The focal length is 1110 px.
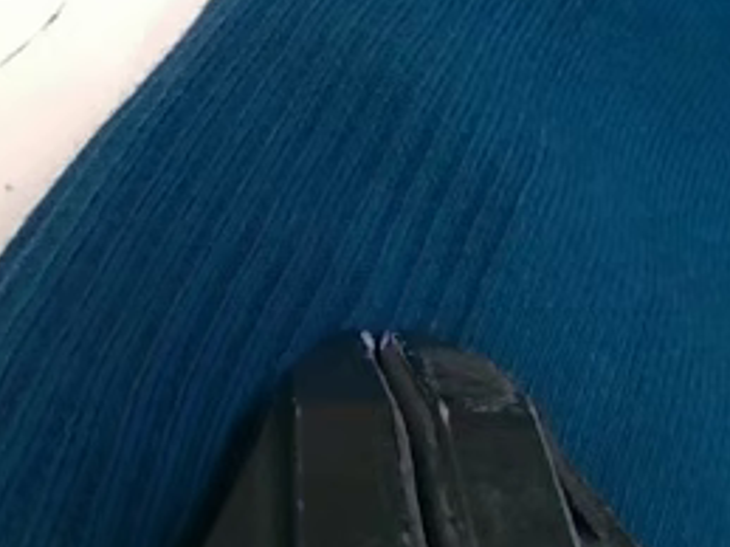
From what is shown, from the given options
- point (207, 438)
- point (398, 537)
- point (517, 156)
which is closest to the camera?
point (398, 537)

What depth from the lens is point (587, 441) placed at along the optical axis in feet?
0.32

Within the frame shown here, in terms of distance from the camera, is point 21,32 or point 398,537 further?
point 21,32

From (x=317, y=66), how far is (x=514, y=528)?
2.20 inches

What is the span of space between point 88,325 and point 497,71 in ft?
0.17

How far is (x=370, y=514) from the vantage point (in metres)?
0.07

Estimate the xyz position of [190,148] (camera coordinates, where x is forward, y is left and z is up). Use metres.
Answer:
(0.099, 0.016, 0.011)

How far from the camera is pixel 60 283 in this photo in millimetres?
89

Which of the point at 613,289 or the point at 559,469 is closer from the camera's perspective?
the point at 559,469

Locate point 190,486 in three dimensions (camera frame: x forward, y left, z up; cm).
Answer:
(8.3, 1.3, -1.6)

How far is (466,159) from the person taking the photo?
0.11 metres

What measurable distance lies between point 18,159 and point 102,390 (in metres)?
0.04

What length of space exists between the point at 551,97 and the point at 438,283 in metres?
0.03

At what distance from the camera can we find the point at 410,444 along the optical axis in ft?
0.24

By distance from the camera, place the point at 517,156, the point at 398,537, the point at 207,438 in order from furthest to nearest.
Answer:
the point at 517,156
the point at 207,438
the point at 398,537

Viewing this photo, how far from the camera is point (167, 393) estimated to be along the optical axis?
0.282ft

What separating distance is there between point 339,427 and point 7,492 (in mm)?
25

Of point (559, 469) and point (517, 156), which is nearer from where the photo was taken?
point (559, 469)

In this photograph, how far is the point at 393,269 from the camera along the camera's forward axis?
99 millimetres

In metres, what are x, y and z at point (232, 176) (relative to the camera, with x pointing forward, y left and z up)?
(0.098, 0.012, 0.009)

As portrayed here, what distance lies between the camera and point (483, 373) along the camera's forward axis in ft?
0.27

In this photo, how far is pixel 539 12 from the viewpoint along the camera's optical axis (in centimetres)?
12.2
